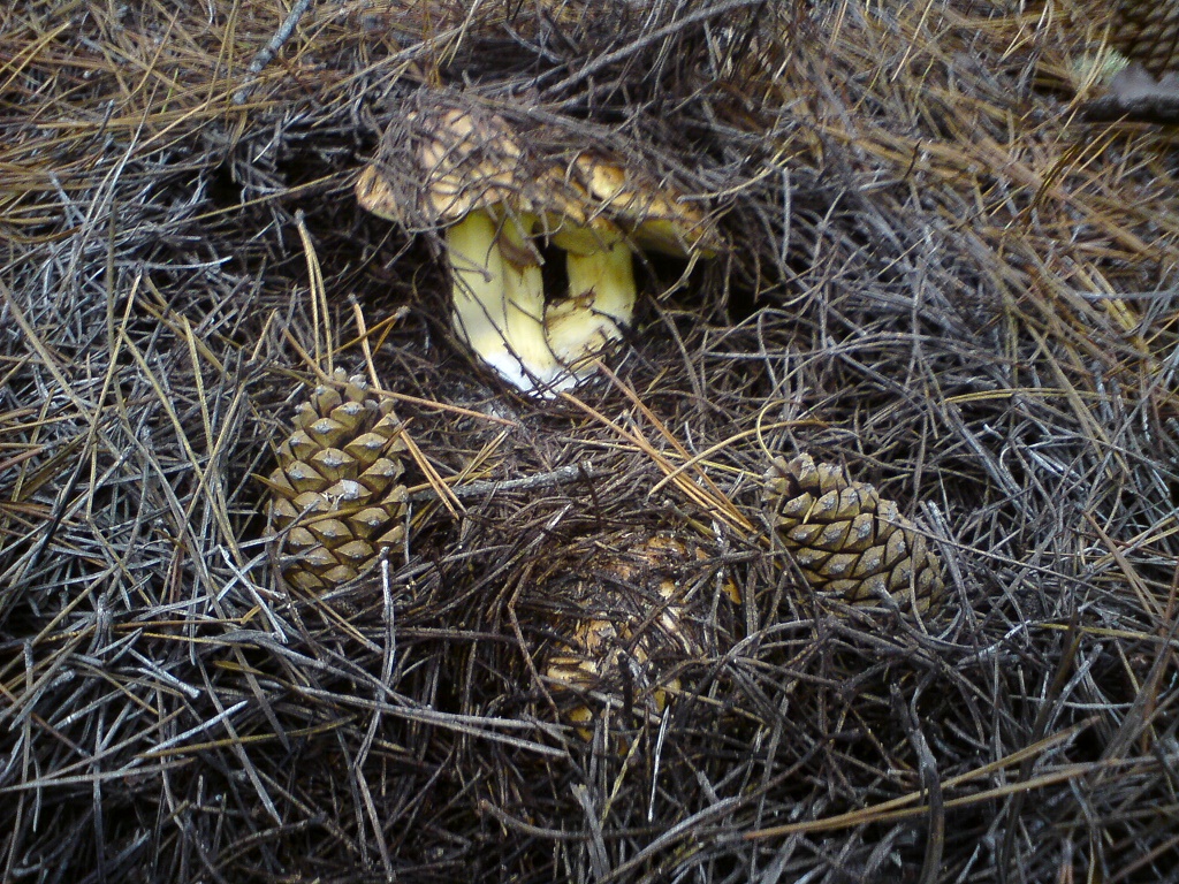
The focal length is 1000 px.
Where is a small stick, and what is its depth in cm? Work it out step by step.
Position in the image: (512, 482)
Edges: (409, 498), (598, 471)
Span in pixels = √((598 - 409)² + (498 - 471)²) = 191 px
Physical span ≈ 7.0 cm
Depth = focal length · physical span / span in pixels = 1000 · 7.0 / 191 = 36.6 cm
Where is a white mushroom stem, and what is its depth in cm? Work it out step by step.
Position in the image: (499, 304)
Edges: (463, 219), (534, 389)
Span in pixels = √((534 - 463)² + (389 - 219)²) = 184 px
Physical span ≈ 8.2 cm
Depth = focal length · physical span / span in pixels = 1000 · 8.2 / 184 = 44.6 cm
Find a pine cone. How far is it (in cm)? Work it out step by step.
Position in the image: (337, 487)
Edges: (318, 588), (358, 376)
Span in pixels = √((358 - 318)² + (588 - 376)²) = 216 px
Physical span ≈ 7.5 cm
Depth = focal length · physical span / span in pixels = 1000 · 7.5 / 216 = 34.7 cm
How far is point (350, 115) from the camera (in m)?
0.46
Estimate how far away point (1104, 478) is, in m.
0.37
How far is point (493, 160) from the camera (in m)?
0.40
